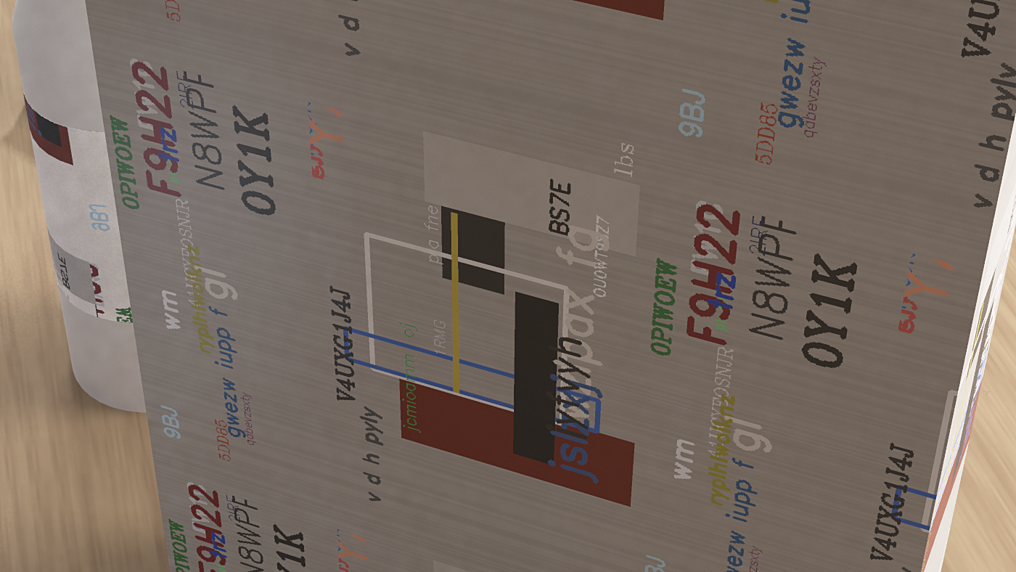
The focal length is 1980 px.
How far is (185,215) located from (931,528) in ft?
0.620

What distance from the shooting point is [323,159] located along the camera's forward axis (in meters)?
0.445

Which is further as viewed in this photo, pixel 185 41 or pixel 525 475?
pixel 525 475

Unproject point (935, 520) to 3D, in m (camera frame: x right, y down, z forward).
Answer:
(0.098, 0.053, 0.451)

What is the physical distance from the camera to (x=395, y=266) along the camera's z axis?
0.456 metres

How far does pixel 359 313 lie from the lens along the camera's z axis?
470mm

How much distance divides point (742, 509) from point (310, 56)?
14.4 centimetres

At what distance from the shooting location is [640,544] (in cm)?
48.0

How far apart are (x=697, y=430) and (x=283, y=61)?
0.409 feet

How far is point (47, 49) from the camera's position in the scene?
0.580 meters

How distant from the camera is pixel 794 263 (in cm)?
41.0

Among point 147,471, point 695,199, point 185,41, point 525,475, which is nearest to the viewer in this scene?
point 695,199

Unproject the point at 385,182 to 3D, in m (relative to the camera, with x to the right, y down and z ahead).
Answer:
(-0.027, -0.023, 0.441)

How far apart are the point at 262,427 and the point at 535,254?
0.110 meters

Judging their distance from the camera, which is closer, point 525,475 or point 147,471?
point 525,475

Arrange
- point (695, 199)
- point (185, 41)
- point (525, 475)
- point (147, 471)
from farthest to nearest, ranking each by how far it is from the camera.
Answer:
point (147, 471)
point (525, 475)
point (185, 41)
point (695, 199)

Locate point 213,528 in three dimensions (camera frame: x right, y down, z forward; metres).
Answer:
(-0.081, 0.067, 0.544)

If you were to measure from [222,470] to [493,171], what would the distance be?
5.67 inches

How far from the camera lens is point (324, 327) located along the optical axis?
47.8 cm

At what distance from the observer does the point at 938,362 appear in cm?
41.0

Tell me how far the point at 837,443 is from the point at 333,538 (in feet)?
0.503

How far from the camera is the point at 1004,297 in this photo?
0.716 m
